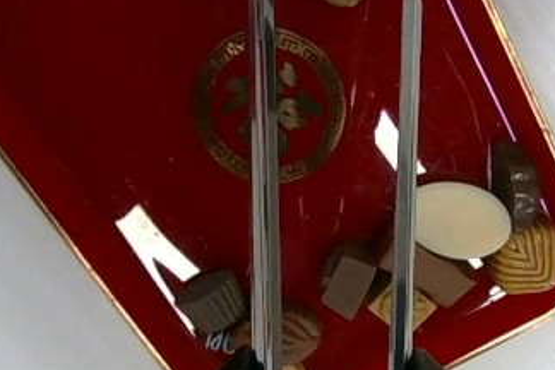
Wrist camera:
If the tan heart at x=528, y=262 and the gold emblem were packed in a box in reverse order from how the photo shows them, which side would the tan heart be on, right or left?
left
Listing the gold emblem and the tan heart by position from left to right, someone accidentally reversed the order. Which ended up last, the tan heart or the gold emblem?
the gold emblem
When handing tools across in bottom-to-top image order, which of the gold emblem or the tan heart passes over first?
the tan heart
